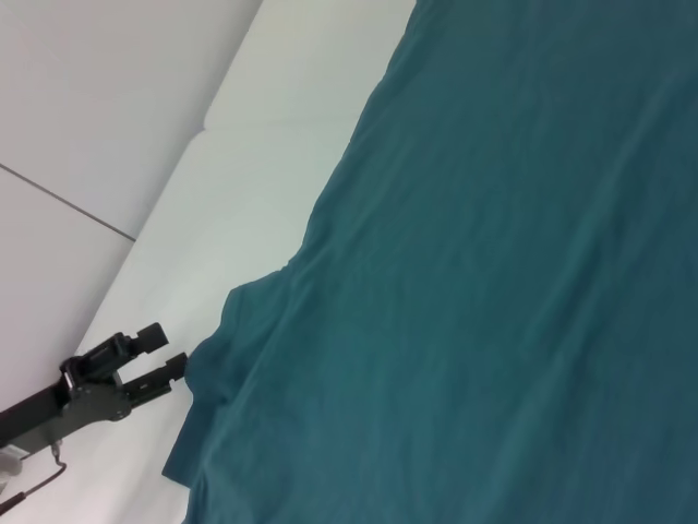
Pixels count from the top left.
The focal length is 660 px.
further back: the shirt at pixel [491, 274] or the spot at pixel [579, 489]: The shirt at pixel [491, 274]
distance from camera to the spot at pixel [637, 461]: 306mm
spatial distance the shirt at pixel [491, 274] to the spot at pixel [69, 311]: 563mm
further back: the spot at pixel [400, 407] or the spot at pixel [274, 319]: The spot at pixel [274, 319]
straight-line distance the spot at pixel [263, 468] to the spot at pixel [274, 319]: 120mm
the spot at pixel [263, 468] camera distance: 469mm
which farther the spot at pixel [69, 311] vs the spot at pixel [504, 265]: The spot at pixel [69, 311]
